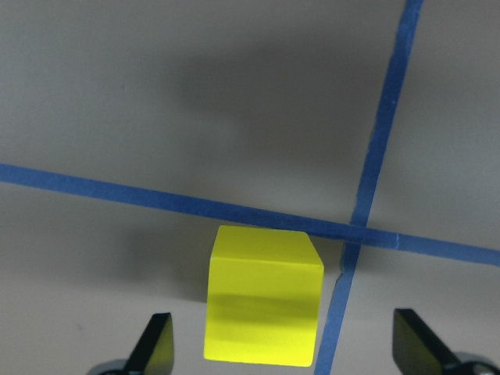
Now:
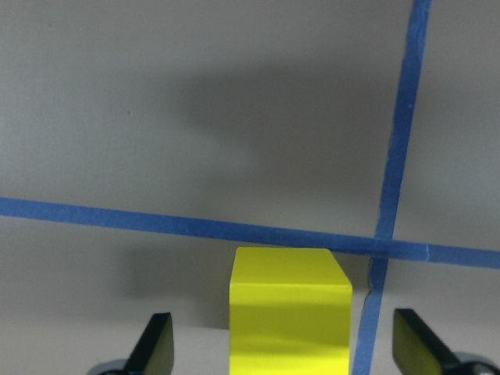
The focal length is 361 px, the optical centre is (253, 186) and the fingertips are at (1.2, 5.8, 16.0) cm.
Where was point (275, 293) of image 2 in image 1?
[252, 268]
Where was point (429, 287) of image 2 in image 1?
[396, 273]
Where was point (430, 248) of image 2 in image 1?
[400, 238]
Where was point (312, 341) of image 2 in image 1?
[283, 314]
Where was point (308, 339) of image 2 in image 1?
[279, 312]
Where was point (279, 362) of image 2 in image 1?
[251, 333]
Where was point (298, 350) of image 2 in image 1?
[270, 321]
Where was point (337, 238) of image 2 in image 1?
[314, 223]
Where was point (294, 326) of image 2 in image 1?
[268, 300]
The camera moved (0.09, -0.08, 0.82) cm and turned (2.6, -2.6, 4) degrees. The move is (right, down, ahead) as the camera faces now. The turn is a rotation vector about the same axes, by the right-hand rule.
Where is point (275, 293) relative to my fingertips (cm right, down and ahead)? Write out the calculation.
Same point in image 1: (252, 268)
Lens distortion: small
With the camera's turn undone = (252, 268) rotated by (-2.6, 2.6, -4) degrees = (275, 285)
Disparity in y = 285 - 293 = -8 px, too small to triangulate
Depth: about 14.0 cm
Right of the camera = (x - centre x) * depth / focal length = (275 - 253) * 14.0 / 361 = 0.9 cm
Down from the camera = (y - centre y) * depth / focal length = (293 - 186) * 14.0 / 361 = 4.1 cm
From the fingertips = (right, down, depth) - fingertips = (0.9, 4.1, 14.0) - (1.2, 5.8, 16.0) = (-0.3, -1.7, -2.0) cm
Is that point where the fingertips would close? no
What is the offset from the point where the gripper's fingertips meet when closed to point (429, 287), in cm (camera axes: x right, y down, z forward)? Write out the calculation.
Same point in image 1: (396, 273)
Lens distortion: small
With the camera's turn undone = (396, 273) rotated by (-2.6, 2.6, -4) degrees = (424, 281)
Disparity in y = 281 - 287 = -6 px, too small to triangulate
Depth: about 20.0 cm
Right of the camera = (x - centre x) * depth / focal length = (429 - 253) * 20.0 / 361 = 9.8 cm
Down from the camera = (y - centre y) * depth / focal length = (287 - 186) * 20.0 / 361 = 5.6 cm
From the fingertips = (right, down, depth) - fingertips = (9.8, 5.6, 20.0) - (1.2, 5.8, 16.0) = (8.6, -0.2, 4.0) cm
Is that point where the fingertips would close? no
